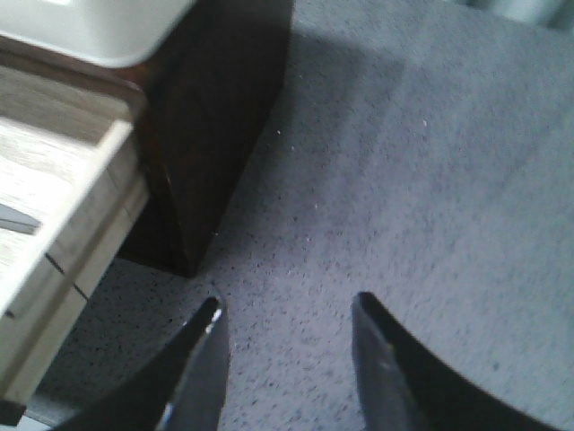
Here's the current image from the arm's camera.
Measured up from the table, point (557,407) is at 0 millimetres.
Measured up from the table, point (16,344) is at 150 millimetres.
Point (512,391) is 0 millimetres above the table.
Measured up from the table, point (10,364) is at 146 millimetres.
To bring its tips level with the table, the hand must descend 221 millimetres.
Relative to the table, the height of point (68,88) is 188 millimetres.
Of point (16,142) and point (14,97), point (16,142) is lower.
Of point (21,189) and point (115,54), point (21,189) is lower.
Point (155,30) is 212 millimetres above the table.
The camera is 336 millimetres above the table.
